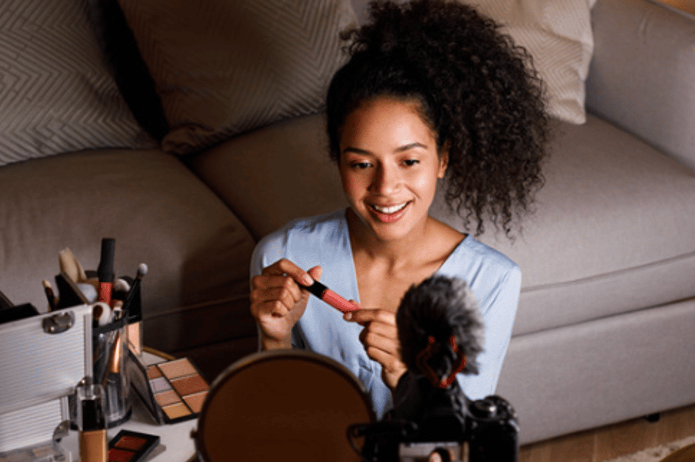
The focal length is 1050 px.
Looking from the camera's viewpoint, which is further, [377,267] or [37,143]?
[37,143]

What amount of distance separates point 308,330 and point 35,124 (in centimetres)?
91

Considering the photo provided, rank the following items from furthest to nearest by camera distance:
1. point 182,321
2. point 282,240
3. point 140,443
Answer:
point 182,321 → point 282,240 → point 140,443

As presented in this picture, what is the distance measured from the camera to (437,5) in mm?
1503

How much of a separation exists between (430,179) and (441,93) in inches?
4.7

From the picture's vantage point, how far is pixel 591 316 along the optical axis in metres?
2.04

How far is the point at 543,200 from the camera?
200 centimetres

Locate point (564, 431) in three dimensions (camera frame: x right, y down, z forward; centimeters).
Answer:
(44, 40, 208)

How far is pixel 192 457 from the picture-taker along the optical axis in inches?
51.3

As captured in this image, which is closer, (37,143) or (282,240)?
(282,240)

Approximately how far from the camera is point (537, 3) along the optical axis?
2370 mm

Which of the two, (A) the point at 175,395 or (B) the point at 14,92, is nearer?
(A) the point at 175,395

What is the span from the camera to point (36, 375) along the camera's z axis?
48.0 inches

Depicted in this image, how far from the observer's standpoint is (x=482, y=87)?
145cm

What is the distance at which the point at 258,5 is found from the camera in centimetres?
230

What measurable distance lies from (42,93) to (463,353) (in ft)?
5.31

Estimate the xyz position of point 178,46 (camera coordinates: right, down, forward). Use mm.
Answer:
(-360, -394, 2264)

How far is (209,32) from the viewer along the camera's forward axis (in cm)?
227

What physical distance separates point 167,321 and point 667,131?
114cm

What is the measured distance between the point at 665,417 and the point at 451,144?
105 cm

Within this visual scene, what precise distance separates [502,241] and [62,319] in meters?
0.95

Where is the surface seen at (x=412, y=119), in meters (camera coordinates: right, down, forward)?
(0.09, -0.15, 1.39)

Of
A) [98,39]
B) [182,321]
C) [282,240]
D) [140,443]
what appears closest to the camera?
[140,443]
